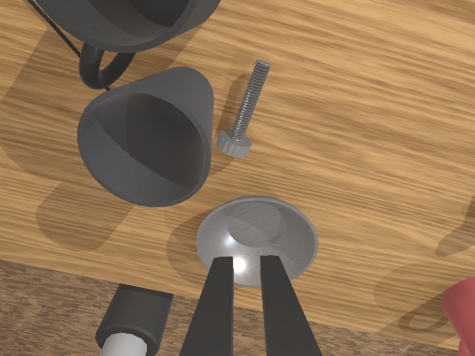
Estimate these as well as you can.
Estimate the sideways and vertical offset of the spot at pixel (434, 99) from the gripper's line of sight.
Answer: Right 15.4 cm, up 1.5 cm
Robot self-check: advance 9 cm in gripper direction; still short of the bolt? True or false?
Answer: True
The distance from the gripper fingertips to the cup located at (151, 137) is what?
Answer: 14.5 cm
Would moving the gripper 32 cm in its pointing direction leave it still before the bowl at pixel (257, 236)? True or false?
Answer: False
Could you estimate how far the spot at pixel (76, 193) is from the camera?
Answer: 30.5 cm
Which way should you move, and how far in each direction, so you point directly at the spot at pixel (11, 39)?
Answer: Left 17.9 cm, up 5.6 cm
